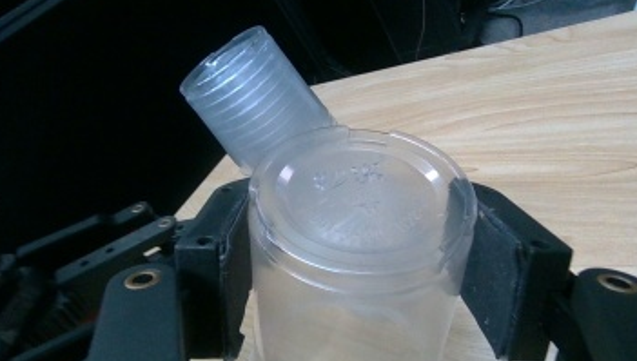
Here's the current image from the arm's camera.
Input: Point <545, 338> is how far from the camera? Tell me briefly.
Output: 76 mm from the camera.
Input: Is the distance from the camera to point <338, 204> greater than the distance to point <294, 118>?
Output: no
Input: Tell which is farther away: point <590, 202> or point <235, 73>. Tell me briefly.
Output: My answer is point <590, 202>.
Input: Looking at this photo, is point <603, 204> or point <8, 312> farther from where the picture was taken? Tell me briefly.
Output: Point <603, 204> is deeper.
